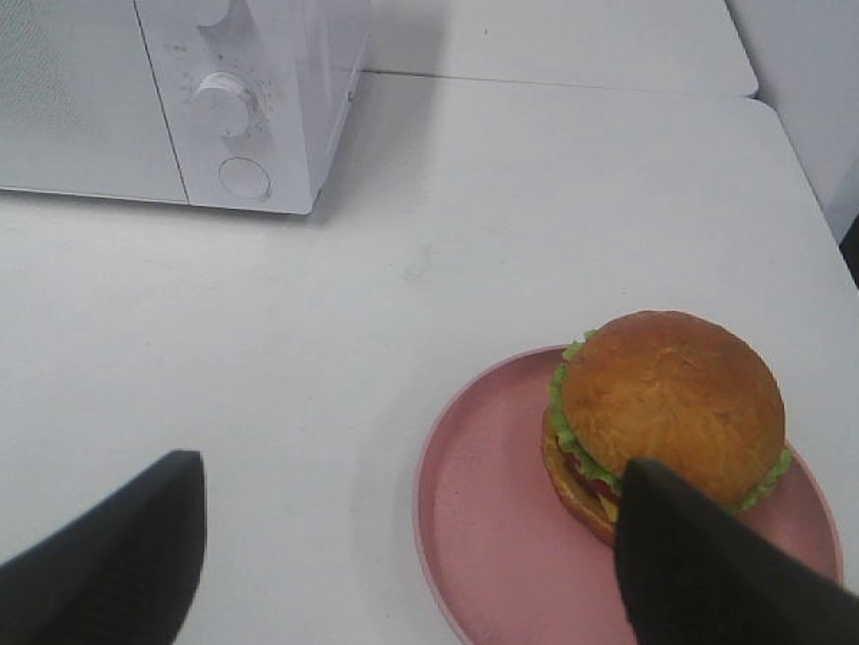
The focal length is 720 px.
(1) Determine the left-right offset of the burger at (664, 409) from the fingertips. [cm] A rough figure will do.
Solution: right 11 centimetres
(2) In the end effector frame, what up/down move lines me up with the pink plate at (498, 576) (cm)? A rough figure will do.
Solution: down 18 centimetres
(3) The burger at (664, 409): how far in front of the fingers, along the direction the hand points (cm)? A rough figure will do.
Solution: 18 centimetres
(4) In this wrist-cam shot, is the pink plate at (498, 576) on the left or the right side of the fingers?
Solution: right
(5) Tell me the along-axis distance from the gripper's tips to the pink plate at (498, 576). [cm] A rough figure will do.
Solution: 19 centimetres
